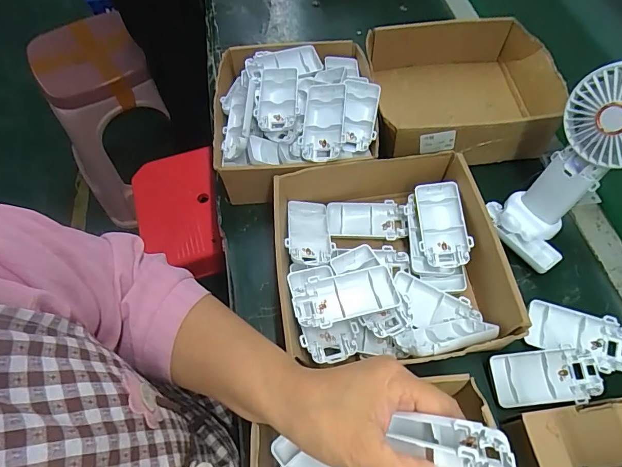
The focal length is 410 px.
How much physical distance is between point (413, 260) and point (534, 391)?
0.161 meters

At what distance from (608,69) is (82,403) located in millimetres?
461

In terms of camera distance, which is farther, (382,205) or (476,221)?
(382,205)

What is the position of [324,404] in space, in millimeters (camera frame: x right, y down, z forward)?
(9, 108, 257)

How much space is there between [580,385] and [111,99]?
113.2 cm

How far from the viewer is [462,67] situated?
600mm

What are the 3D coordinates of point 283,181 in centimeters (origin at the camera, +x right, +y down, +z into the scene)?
(-2.9, -5.6, 43.8)

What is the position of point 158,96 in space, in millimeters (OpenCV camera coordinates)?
(-428, -384, 1148)

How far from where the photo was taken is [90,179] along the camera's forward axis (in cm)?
122.6

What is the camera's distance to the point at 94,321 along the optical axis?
1.003 ft

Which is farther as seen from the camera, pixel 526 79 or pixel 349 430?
pixel 526 79

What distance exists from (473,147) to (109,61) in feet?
3.405

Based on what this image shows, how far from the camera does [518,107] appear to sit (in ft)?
1.793

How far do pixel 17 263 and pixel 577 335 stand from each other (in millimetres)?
469

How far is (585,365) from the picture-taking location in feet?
1.239

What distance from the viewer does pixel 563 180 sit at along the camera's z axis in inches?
16.32

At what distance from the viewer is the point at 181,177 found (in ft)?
2.966

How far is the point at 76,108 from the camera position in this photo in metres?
1.045

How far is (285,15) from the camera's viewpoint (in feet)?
2.264

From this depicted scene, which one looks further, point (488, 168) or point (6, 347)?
point (488, 168)

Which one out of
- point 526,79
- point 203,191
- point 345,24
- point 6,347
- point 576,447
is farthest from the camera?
point 203,191

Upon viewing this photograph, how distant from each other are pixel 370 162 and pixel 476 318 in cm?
19.2

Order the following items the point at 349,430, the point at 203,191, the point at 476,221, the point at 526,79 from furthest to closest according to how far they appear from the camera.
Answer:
the point at 203,191 → the point at 526,79 → the point at 476,221 → the point at 349,430
